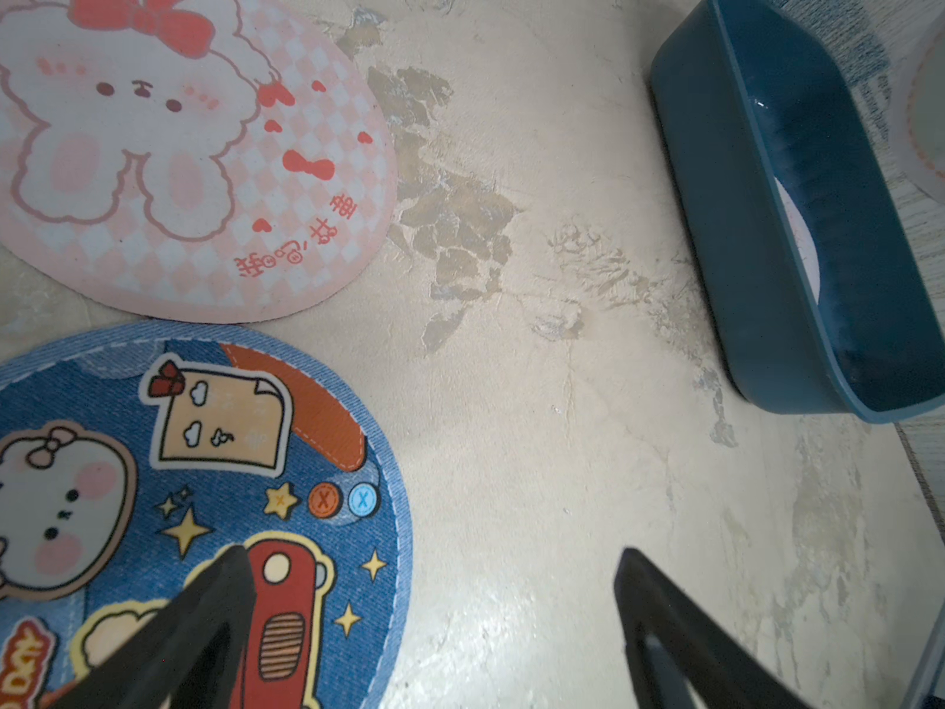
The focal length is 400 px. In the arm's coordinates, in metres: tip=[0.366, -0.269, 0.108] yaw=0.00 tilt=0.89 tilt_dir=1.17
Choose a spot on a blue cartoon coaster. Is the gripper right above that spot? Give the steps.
Blue cartoon coaster: at (153, 444)
Where the gripper would land: (358, 535)
Offset right in the image ≈ -0.078 m
Offset up in the image ≈ 0.032 m
Image right, in the arm's axes = (cos(yaw), sin(yaw)) = (cos(0.00), sin(0.00)) = (1.000, 0.000)
Image up, in the arm's axes = (-sin(yaw), cos(yaw)) = (0.000, 1.000)
Move = offset right × image right + offset up × image up = -0.078 × (1.000, 0.000) + 0.032 × (0.000, 1.000) = (-0.078, 0.032) m
New position = tip + move = (0.366, -0.269) + (-0.078, 0.032) = (0.288, -0.237) m
Length of the move = √((-0.078)² + 0.032²) = 0.084 m
Lined up (within 0.02 m)? 0.084 ≥ 0.02, so no
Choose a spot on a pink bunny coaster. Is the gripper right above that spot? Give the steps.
Pink bunny coaster: at (165, 141)
Where the gripper would land: (358, 535)
Offset right in the image ≈ -0.095 m
Offset up in the image ≈ 0.150 m
Image right, in the arm's axes = (cos(yaw), sin(yaw)) = (cos(0.00), sin(0.00)) = (1.000, 0.000)
Image up, in the arm's axes = (-sin(yaw), cos(yaw)) = (0.000, 1.000)
Move = offset right × image right + offset up × image up = -0.095 × (1.000, 0.000) + 0.150 × (0.000, 1.000) = (-0.095, 0.150) m
New position = tip + move = (0.366, -0.269) + (-0.095, 0.150) = (0.271, -0.119) m
Length of the move = √((-0.095)² + 0.150²) = 0.178 m
Lined up (within 0.02 m)? 0.178 ≥ 0.02, so no
